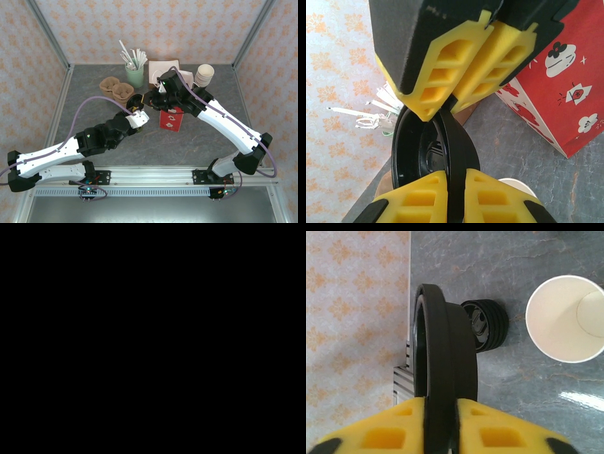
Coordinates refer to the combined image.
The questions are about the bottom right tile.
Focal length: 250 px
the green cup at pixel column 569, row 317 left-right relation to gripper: Right
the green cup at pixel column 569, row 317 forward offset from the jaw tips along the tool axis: 9.1in
